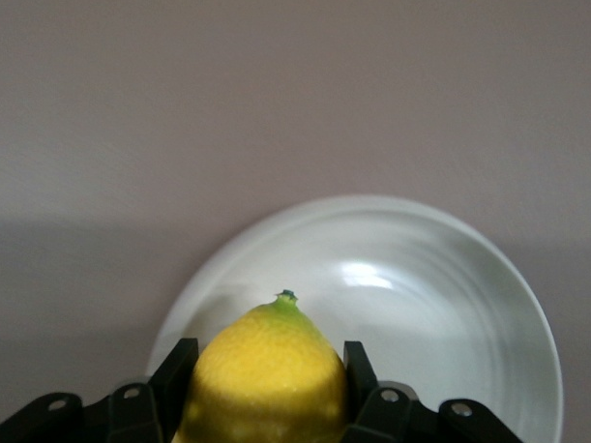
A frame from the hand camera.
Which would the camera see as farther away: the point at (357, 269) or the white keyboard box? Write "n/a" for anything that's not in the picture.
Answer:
n/a
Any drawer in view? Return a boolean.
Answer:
False
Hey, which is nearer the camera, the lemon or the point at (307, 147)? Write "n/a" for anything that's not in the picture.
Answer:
The lemon.
